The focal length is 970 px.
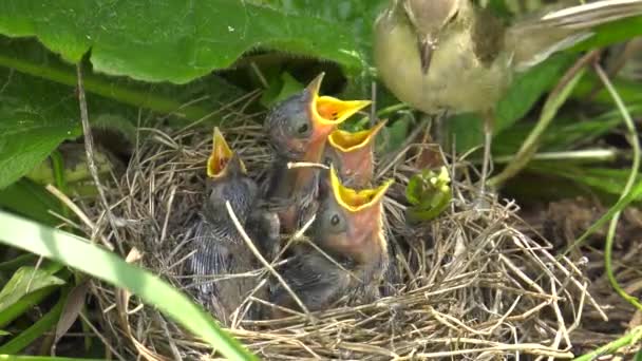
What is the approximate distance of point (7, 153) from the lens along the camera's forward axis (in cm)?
210

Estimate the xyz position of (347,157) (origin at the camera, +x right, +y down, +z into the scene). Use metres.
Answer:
(0.06, -0.05, 2.23)

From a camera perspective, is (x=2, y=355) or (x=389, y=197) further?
(x=389, y=197)

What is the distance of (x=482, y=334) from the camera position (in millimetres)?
1983

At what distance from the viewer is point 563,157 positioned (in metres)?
2.75

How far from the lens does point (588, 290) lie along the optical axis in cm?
242

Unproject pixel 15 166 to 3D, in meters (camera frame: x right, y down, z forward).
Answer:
(-0.65, -0.03, 2.07)

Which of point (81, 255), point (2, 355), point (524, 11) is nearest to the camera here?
point (81, 255)

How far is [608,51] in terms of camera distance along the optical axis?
296cm

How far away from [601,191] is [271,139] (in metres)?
1.01

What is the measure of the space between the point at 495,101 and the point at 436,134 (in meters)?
0.20

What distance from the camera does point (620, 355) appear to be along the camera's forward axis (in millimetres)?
2156

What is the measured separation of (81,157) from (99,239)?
35 cm

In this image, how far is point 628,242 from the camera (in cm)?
261

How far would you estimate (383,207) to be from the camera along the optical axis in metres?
2.36

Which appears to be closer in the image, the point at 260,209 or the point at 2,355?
the point at 2,355

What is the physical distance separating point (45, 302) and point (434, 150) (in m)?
1.02

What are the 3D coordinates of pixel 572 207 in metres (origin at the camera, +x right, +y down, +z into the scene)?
(0.69, 0.07, 2.65)

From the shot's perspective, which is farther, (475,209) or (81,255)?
(475,209)

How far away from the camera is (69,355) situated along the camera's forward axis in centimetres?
222

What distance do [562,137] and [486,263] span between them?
81 cm

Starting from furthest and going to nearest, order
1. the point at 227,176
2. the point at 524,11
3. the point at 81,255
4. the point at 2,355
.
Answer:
the point at 524,11 → the point at 227,176 → the point at 2,355 → the point at 81,255

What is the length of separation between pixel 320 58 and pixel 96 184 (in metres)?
0.61
